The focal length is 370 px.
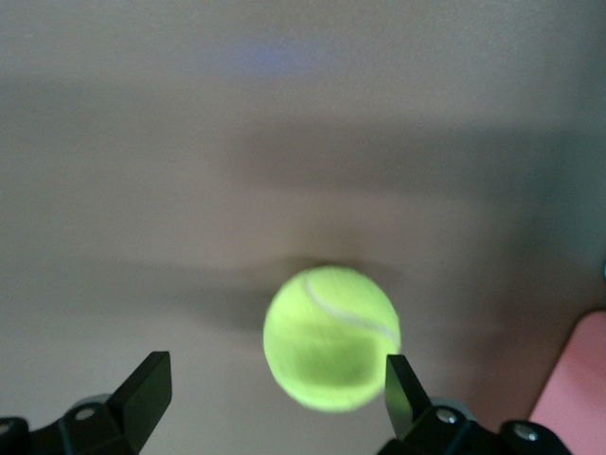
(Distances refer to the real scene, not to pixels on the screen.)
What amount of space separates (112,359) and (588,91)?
0.961ft

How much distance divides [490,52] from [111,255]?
0.680ft

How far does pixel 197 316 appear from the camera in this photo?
0.213 metres

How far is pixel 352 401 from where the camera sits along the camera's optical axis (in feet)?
0.558

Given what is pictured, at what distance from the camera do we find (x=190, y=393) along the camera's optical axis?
0.791 ft

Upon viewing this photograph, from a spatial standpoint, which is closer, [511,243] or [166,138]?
[166,138]

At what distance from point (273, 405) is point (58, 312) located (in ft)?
0.478

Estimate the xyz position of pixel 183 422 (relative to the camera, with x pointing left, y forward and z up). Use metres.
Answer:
(0.085, 0.254, -0.135)

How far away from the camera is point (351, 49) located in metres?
0.154

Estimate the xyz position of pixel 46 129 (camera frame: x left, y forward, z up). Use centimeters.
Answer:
(11.7, 16.5, 4.5)

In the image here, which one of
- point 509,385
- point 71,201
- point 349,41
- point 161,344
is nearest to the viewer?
point 349,41

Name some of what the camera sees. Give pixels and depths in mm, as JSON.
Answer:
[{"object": "ball", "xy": [331, 338], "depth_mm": 166}]

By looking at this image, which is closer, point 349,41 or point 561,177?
point 349,41

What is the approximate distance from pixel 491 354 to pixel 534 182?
4.52 inches

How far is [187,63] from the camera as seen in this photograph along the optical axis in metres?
0.154

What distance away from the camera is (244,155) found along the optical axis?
0.173 m

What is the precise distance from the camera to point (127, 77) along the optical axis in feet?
0.512

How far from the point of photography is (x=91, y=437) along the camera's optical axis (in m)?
0.096
